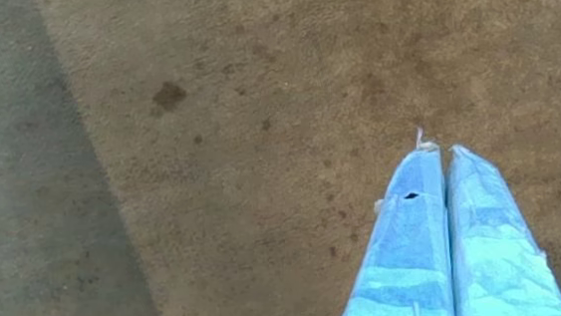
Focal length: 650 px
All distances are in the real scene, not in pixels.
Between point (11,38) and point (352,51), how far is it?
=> 25.3 centimetres
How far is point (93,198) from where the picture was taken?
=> 53.5 centimetres
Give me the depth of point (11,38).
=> 51.9 centimetres
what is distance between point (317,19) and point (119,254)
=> 24.6 centimetres
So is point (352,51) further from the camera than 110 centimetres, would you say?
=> No
